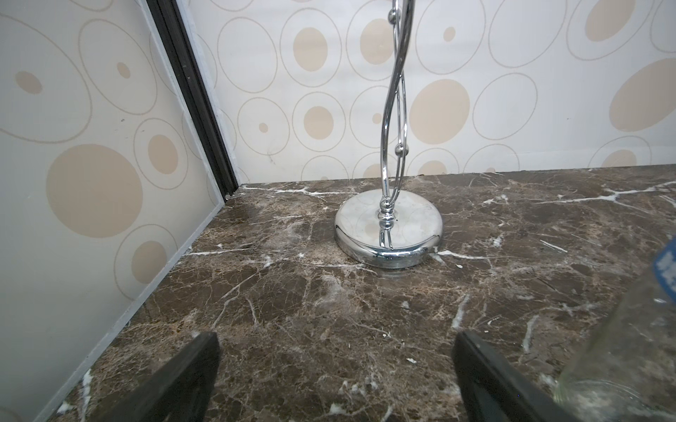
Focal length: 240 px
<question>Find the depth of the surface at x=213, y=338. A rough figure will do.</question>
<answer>around 92 mm</answer>
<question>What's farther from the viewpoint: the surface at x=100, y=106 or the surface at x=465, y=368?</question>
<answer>the surface at x=100, y=106</answer>
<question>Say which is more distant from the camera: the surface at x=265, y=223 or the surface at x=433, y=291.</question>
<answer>the surface at x=265, y=223</answer>
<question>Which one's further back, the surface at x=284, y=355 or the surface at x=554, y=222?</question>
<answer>the surface at x=554, y=222</answer>
